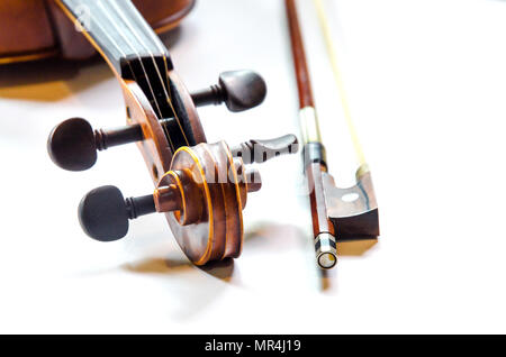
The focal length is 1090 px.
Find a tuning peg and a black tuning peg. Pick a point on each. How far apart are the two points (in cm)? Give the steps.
Tuning peg: pixel (122, 210), depth ≈ 44.0 cm
Black tuning peg: pixel (86, 143), depth ≈ 46.4 cm
Offset across the image ≈ 3.3 cm
Depth offset = 46.4 − 44.0 = 2.4 cm
Total distance = √(offset across the image² + depth offset²) = √(3.3² + 2.4²) = 4.1 cm
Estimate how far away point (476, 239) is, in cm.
46.7
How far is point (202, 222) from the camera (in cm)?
42.7
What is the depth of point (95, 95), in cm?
61.4
